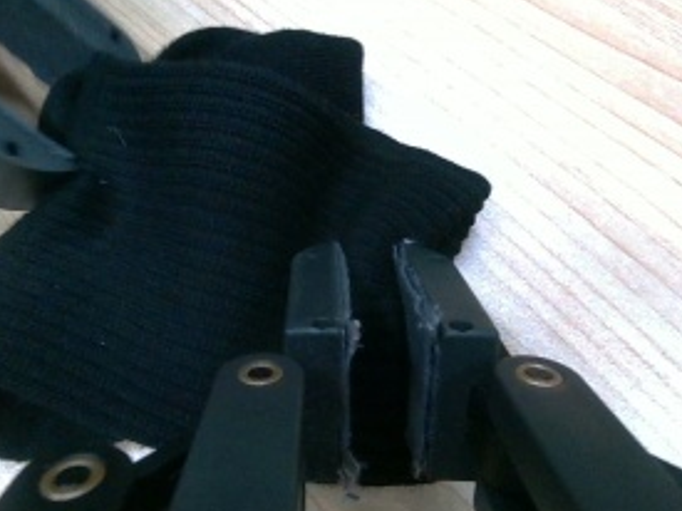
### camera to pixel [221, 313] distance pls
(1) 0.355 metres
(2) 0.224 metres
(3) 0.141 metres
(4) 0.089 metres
4

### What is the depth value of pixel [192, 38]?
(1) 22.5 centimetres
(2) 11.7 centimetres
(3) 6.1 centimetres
2

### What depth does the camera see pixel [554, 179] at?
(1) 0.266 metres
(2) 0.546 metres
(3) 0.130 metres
3

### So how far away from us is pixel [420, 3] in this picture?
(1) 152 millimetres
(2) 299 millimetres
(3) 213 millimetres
1

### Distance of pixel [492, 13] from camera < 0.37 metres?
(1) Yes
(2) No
1

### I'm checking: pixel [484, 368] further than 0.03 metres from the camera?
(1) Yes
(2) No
1

